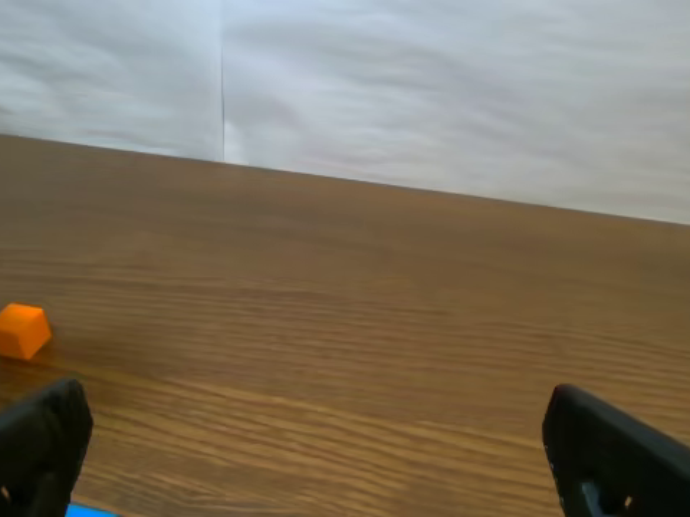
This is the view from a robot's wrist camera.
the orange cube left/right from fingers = 20.6 centimetres to the left
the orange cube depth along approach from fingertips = 18.2 centimetres
